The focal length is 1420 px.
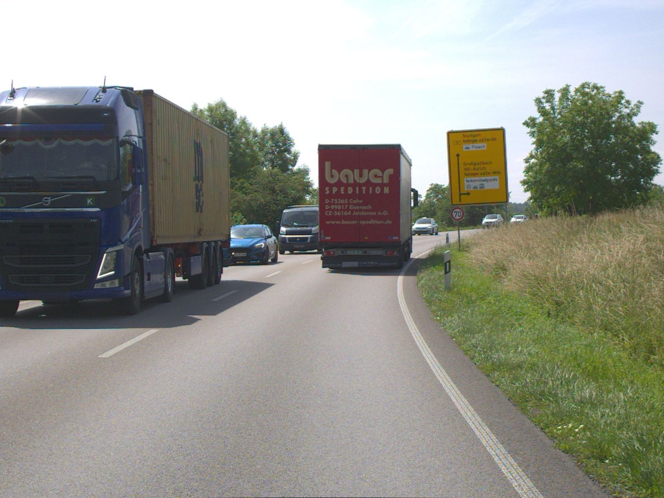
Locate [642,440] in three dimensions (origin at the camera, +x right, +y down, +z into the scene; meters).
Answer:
(2.05, 1.26, 9.45)

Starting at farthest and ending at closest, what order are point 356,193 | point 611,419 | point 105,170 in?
point 356,193 > point 105,170 > point 611,419

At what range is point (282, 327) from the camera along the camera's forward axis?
2092 centimetres

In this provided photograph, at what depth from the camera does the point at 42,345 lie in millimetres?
18101

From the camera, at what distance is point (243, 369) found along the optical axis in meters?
15.0

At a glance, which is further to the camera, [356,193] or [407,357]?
[356,193]

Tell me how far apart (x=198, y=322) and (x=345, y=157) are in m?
21.6

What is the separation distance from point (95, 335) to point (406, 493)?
11.8m

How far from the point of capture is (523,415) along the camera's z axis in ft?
37.8

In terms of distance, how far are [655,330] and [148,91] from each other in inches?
485

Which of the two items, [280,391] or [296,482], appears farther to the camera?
[280,391]

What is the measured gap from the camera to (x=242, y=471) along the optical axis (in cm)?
878

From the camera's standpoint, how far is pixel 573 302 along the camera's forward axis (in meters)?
22.7

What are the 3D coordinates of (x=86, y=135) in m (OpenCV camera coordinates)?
(-4.14, -1.90, 23.89)

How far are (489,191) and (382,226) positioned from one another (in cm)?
1925

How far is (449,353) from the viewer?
1699 cm

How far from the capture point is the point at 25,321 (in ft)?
73.1

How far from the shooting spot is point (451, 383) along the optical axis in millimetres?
13817

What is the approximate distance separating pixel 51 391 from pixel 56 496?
508cm

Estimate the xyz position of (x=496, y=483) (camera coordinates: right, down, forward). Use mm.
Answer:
(987, 1392, 8514)

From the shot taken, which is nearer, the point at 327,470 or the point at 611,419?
the point at 327,470

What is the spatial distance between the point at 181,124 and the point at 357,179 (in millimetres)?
15014

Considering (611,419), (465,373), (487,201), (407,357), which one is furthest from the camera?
(487,201)
